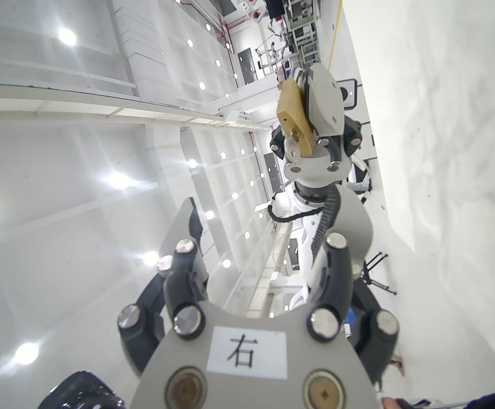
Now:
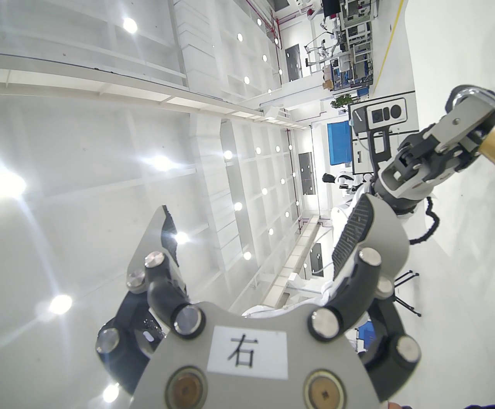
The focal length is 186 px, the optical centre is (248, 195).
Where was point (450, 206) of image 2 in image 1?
[412, 205]
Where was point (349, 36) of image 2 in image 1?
[296, 38]
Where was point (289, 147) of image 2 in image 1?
[254, 149]
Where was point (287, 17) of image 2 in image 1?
[235, 21]
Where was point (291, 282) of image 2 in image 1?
[274, 281]
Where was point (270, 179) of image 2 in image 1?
[239, 183]
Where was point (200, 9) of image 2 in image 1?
[144, 16]
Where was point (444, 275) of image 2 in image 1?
[410, 254]
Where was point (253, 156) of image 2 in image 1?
[219, 162]
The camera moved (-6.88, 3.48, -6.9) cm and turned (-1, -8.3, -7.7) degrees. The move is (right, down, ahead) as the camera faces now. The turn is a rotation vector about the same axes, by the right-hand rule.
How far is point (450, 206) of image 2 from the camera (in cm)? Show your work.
Match in image 1: (412, 205)
Lens distortion: too large to triangulate
Depth by eye ≈ 35.6 cm
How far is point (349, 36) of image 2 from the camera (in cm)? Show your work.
Match in image 1: (296, 38)
Lens distortion: too large to triangulate
Depth by eye ≈ 399.1 cm
